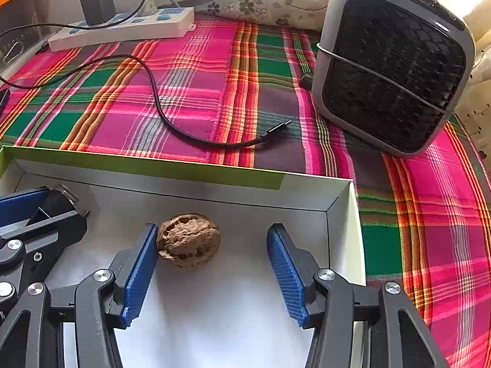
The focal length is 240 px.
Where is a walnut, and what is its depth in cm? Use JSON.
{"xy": [188, 241], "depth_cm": 10.4}
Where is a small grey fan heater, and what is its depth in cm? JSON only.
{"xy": [393, 64], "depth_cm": 11.0}
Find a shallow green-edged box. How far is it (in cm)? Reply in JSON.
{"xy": [144, 166], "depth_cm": 12.5}
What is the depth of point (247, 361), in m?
0.088
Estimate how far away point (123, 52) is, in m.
0.270
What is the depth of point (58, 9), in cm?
36.3
